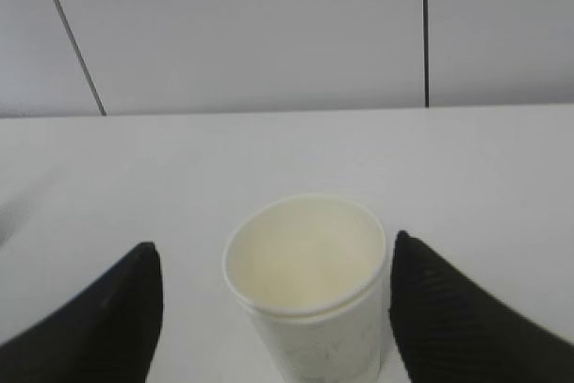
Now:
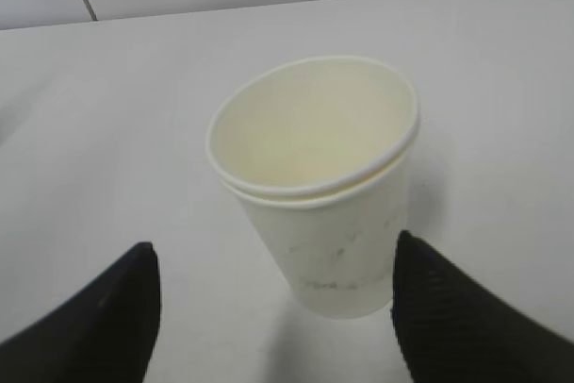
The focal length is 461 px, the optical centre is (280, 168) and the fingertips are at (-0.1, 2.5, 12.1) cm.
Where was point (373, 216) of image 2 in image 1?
[353, 326]
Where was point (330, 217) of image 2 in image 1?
[320, 329]
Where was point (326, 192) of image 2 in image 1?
[318, 313]
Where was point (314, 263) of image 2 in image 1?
[306, 364]
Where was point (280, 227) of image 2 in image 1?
[281, 337]
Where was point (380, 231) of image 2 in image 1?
[358, 340]
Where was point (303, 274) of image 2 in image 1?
[297, 372]
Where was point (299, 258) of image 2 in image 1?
[294, 360]
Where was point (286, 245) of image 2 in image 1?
[284, 350]
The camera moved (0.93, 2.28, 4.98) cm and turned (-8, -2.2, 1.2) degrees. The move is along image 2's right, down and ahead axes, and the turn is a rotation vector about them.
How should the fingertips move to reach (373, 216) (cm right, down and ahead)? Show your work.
In image 1: (353, 326)
Lens distortion: small
Without the rotation = (353, 326) rotated by (8, 2.2, -1.2) degrees = (371, 256)
Parallax in y = 256 - 216 = 40 px
Pixels from centre = 256 - 168 = 88 px
Depth = (focal length * move down - pixels from centre * move ahead) / parallax = (461 * 2.28 - 88 * 4.98) / 40 = (1051.08 - 438.24) / 40 = 612.84 / 40 = 15.3 cm
Right of the camera = (x - centre x) * depth / focal length = (373 - 280) * 15.3 / 461 = 3.1 cm
Down from the camera = (y - centre y) * depth / focal length = (216 - 168) * 15.3 / 461 = 1.6 cm
From the fingertips = (right, down, depth) - fingertips = (3.1, 1.6, 15.3) - (-0.1, 2.5, 12.1) = (3.2, -0.9, 3.2) cm
Between the fingers? no
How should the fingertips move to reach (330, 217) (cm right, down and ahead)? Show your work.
In image 1: (320, 329)
Lens distortion: small
Without the rotation = (320, 329) rotated by (8, 2.2, -1.2) degrees = (339, 259)
Parallax in y = 259 - 217 = 42 px
Pixels from centre = 259 - 168 = 91 px
Depth = (focal length * move down - pixels from centre * move ahead) / parallax = (461 * 2.28 - 91 * 4.98) / 42 = (1051.08 - 453.18) / 42 = 597.9 / 42 = 14.2 cm
Right of the camera = (x - centre x) * depth / focal length = (330 - 280) * 14.2 / 461 = 1.5 cm
Down from the camera = (y - centre y) * depth / focal length = (217 - 168) * 14.2 / 461 = 1.5 cm
From the fingertips = (right, down, depth) - fingertips = (1.5, 1.5, 14.2) - (-0.1, 2.5, 12.1) = (1.6, -1.0, 2.1) cm
Between the fingers? no
